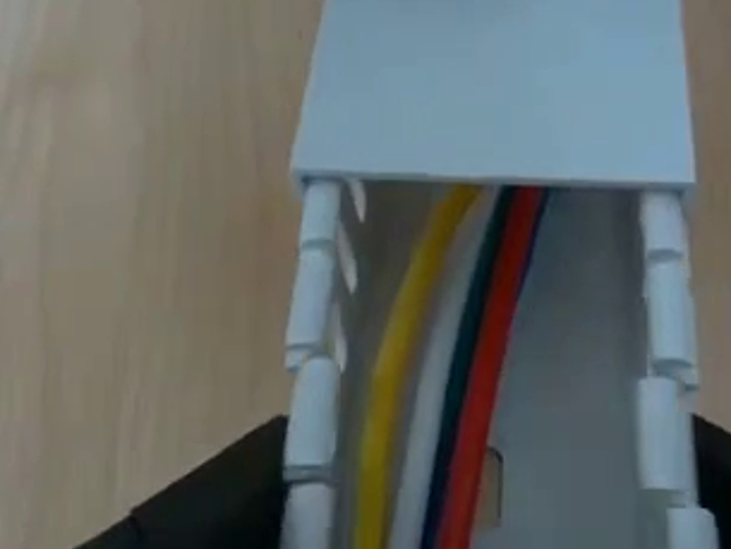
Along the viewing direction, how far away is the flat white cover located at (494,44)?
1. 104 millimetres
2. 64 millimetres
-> 1
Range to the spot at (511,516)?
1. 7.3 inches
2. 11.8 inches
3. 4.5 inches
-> 3
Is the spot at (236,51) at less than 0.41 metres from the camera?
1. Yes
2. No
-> 1
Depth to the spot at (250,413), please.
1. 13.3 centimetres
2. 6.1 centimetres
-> 1
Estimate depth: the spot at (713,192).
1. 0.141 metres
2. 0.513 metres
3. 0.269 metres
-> 1
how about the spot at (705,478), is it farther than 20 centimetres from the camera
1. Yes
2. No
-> 2
